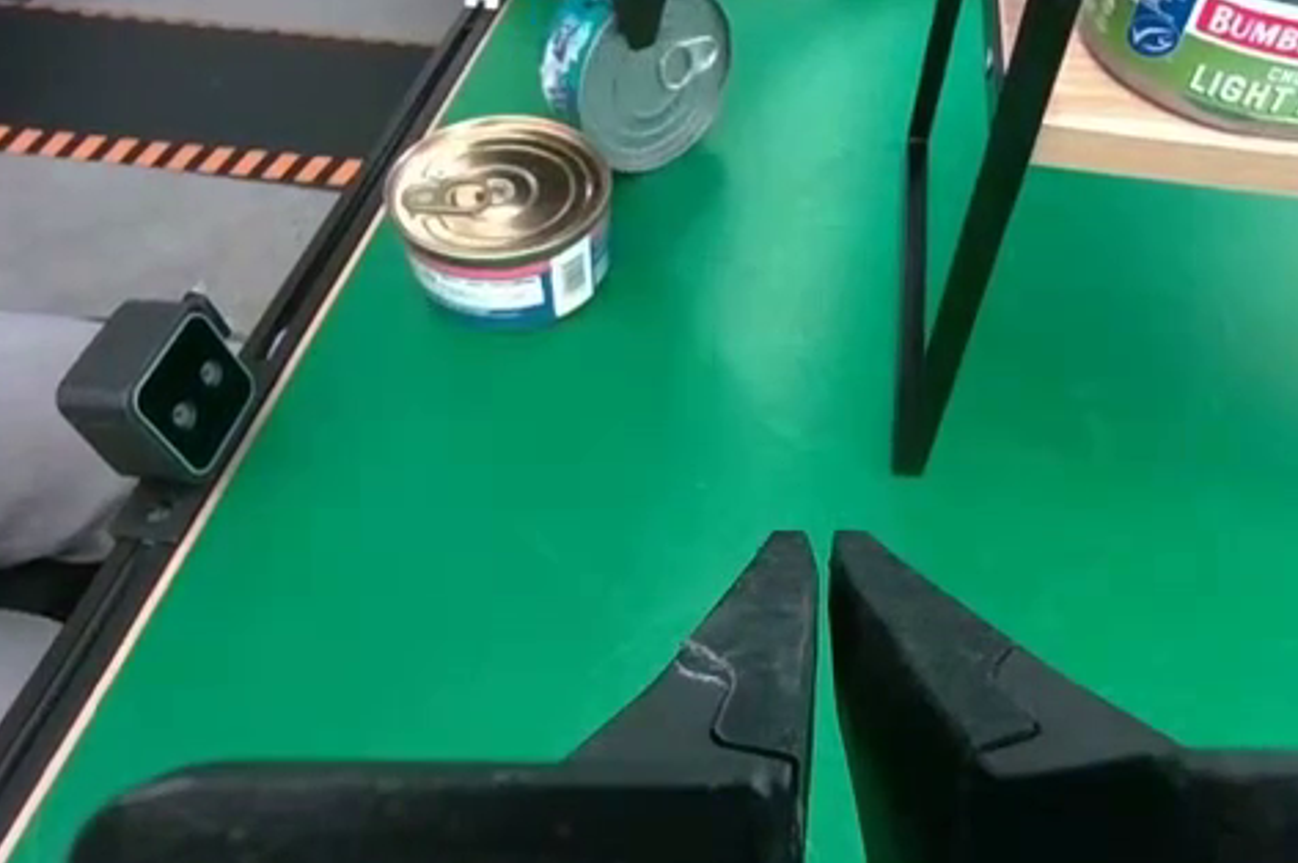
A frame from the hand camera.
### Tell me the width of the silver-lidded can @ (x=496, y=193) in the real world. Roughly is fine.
8 centimeters

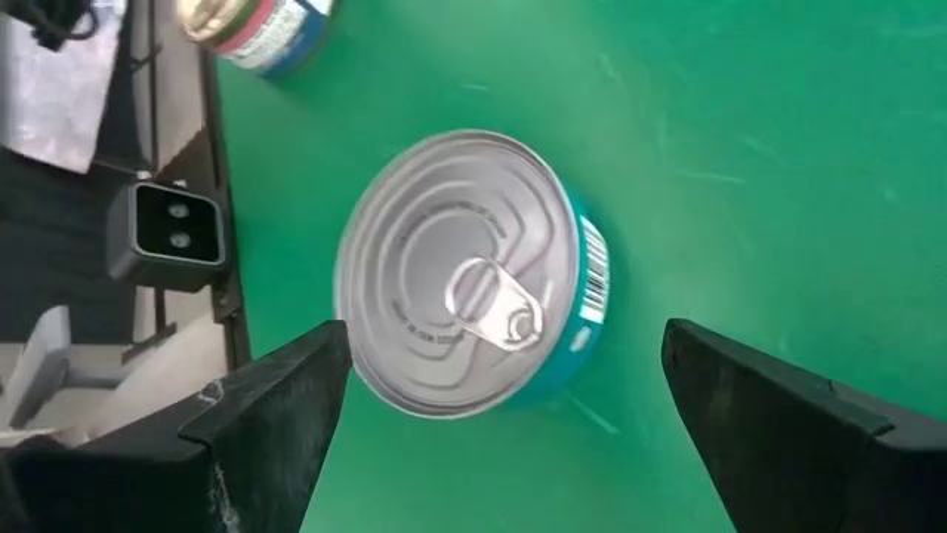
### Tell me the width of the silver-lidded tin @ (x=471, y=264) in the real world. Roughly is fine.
9 centimeters

